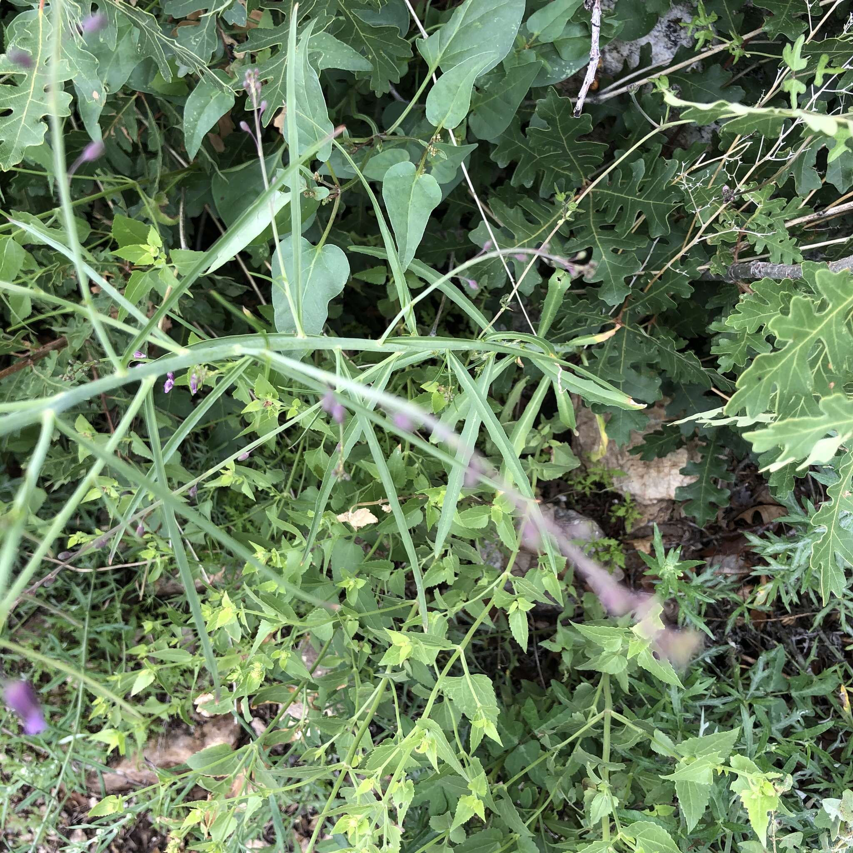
Question: Tell me the distance from the viewpoint to the slender green stalk at column 293, row 158.
Answer: roughly 38.2 centimetres

Question: Estimate the camera's range to the serrated green leaf at column 550, row 148.
Answer: roughly 54.5 centimetres

Question: How long does the slender green stalk at column 293, row 158 measure from end to end?
Answer: roughly 13.6 centimetres

Question: how wide the heart-shaped leaf at column 409, row 205 is?
Answer: roughly 2.4 centimetres

Question: What's the z-distance of the long slender stem at column 607, row 751 from the camera?
Answer: roughly 51.4 centimetres

